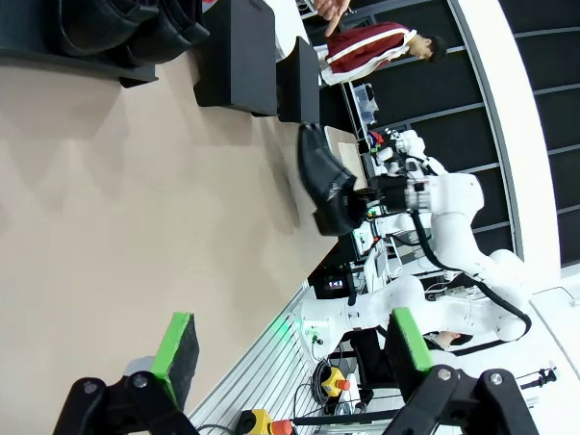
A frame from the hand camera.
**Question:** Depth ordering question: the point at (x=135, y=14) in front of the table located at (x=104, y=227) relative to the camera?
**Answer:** yes

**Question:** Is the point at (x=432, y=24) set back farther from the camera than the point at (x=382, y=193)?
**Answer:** yes

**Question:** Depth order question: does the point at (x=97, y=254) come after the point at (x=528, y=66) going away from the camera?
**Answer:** no

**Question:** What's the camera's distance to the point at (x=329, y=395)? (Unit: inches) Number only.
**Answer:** 42.1

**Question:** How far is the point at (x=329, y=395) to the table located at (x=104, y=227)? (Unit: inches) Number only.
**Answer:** 39.4

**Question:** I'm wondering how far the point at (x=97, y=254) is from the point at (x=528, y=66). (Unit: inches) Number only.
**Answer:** 205.7

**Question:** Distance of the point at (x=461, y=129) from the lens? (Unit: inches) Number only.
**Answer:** 174.8

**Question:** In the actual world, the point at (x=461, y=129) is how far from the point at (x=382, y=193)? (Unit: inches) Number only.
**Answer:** 174.5

